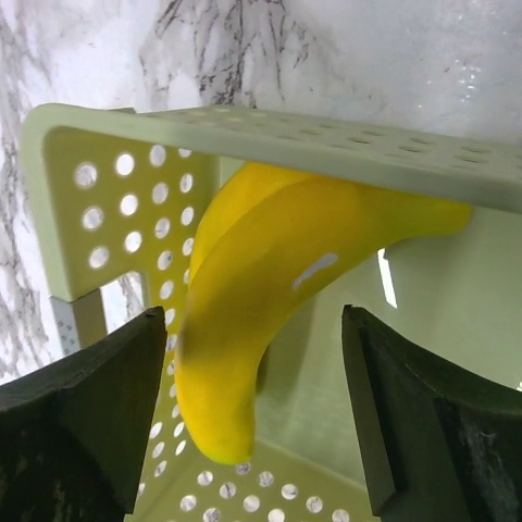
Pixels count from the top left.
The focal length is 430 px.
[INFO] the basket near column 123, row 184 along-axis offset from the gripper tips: 3.5 cm.
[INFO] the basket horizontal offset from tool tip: Left by 4.6 cm.
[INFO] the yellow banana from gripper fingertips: 4.1 cm.
